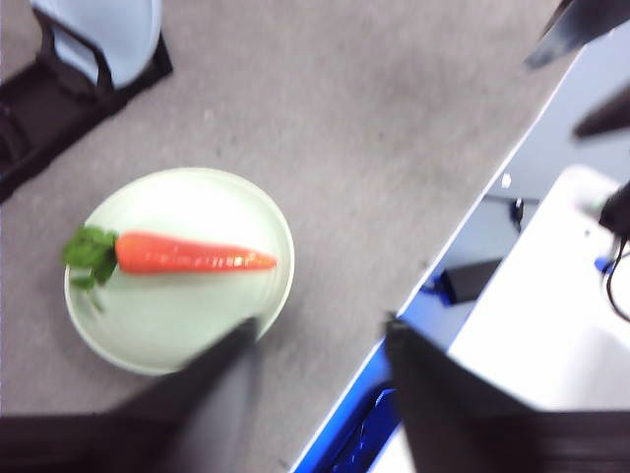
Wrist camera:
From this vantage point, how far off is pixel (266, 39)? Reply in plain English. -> Pixel (266, 39) lies at roughly 56.9 centimetres from the camera.
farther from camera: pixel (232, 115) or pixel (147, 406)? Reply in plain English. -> Of pixel (232, 115) and pixel (147, 406), the one sitting further away is pixel (232, 115).
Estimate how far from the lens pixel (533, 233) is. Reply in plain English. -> The depth of pixel (533, 233) is 45.3 centimetres.
